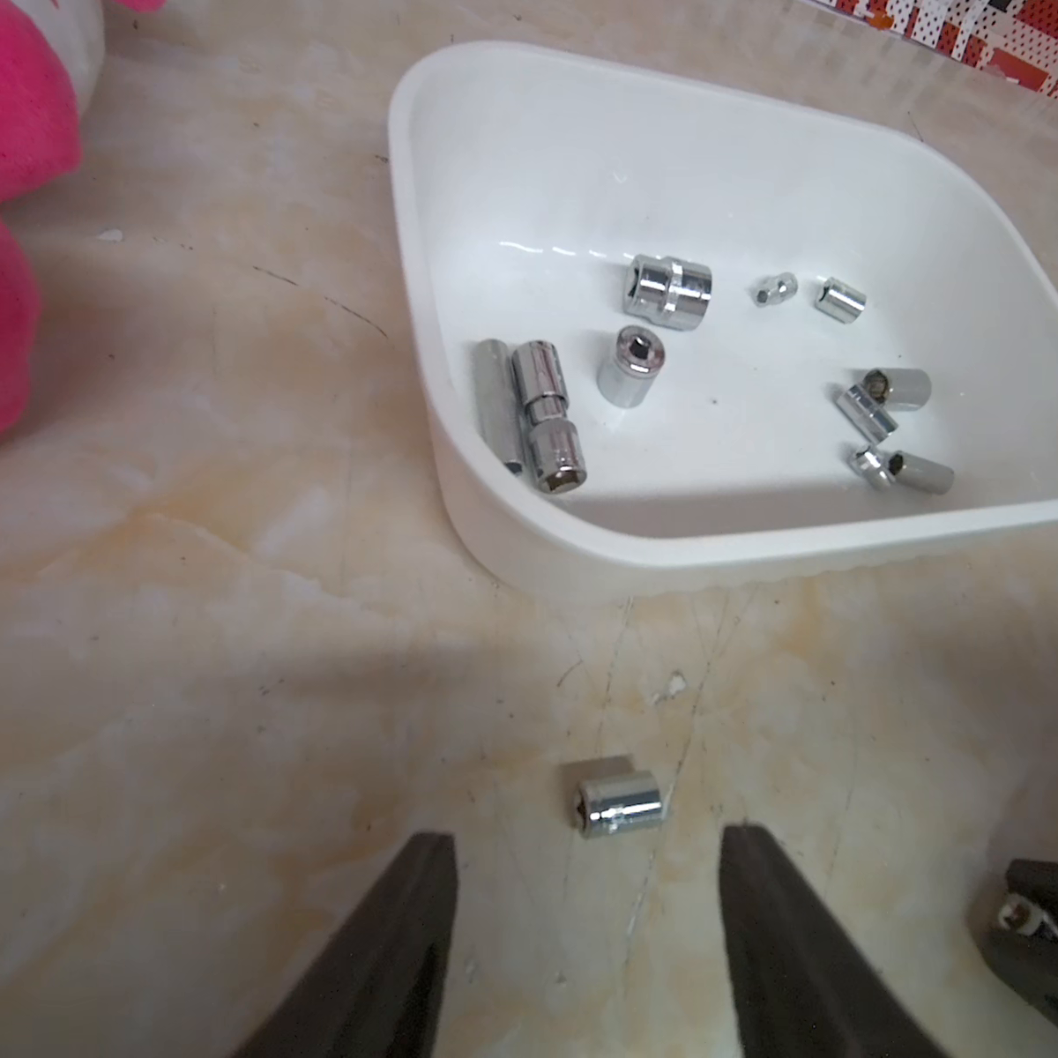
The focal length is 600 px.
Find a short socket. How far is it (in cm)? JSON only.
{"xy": [618, 804], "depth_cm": 15.5}
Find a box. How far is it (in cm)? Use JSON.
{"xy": [693, 548], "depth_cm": 12.7}
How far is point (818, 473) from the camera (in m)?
0.24
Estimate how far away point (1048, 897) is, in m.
0.18
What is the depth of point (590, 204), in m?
0.23
